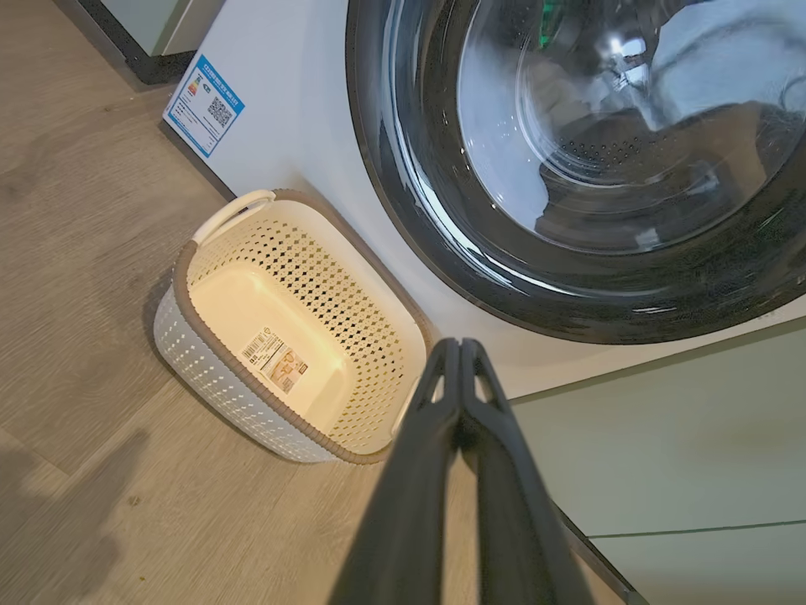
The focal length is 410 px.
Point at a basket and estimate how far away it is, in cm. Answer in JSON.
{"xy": [291, 339], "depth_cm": 55.2}
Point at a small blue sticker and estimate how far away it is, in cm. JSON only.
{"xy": [206, 106], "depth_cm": 47.9}
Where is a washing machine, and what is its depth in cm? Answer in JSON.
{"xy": [635, 177], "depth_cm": 39.1}
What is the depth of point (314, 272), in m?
0.548
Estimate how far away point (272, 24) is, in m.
0.398
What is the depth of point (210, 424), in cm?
44.4
